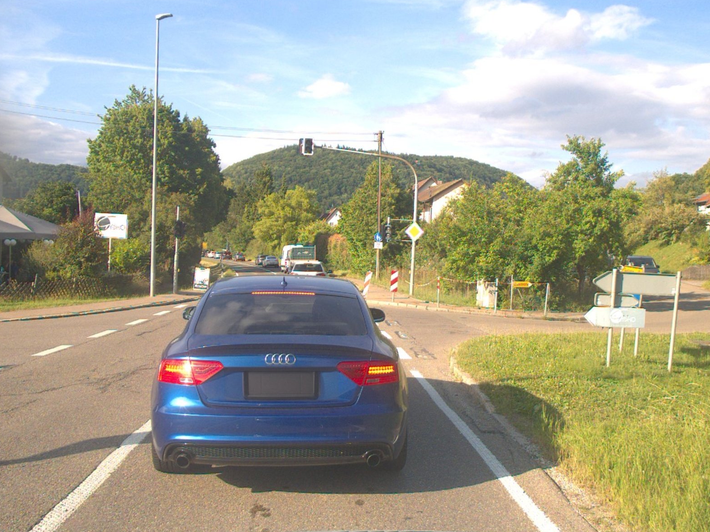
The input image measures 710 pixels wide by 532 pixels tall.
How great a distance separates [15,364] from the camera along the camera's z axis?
1132 centimetres

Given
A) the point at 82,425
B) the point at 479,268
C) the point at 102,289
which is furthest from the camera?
the point at 102,289

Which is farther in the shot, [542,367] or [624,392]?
[542,367]

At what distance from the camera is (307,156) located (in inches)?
1211

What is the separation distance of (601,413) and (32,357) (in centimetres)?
902

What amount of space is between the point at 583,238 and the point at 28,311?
62.3 ft

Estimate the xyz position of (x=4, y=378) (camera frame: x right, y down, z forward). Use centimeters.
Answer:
(-466, 142, 969)

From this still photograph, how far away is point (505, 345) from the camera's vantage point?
1261 cm

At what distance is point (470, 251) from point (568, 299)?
4333mm

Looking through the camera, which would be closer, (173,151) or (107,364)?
(107,364)

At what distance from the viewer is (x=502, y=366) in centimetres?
996

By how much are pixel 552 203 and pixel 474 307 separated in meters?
4.86

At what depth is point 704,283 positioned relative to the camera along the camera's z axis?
154 feet

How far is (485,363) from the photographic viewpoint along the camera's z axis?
33.9ft

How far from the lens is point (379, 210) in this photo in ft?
169

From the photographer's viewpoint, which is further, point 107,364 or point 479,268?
point 479,268

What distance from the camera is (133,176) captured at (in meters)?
67.7

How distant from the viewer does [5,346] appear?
13.7 m

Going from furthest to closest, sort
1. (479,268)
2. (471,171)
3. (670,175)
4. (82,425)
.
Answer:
(670,175), (471,171), (479,268), (82,425)

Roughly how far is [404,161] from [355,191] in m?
23.6

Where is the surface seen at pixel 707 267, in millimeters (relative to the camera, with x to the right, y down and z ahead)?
(26470, 137, 55073)

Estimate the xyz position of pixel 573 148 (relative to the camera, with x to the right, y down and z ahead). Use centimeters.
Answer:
(862, -442, 2884)

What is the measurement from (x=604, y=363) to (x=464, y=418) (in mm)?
5482
